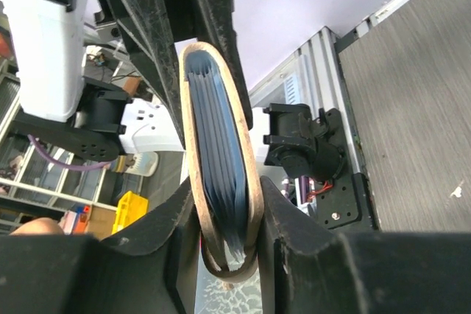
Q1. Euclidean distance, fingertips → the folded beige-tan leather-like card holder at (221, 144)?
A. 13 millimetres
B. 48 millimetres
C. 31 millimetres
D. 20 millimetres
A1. B

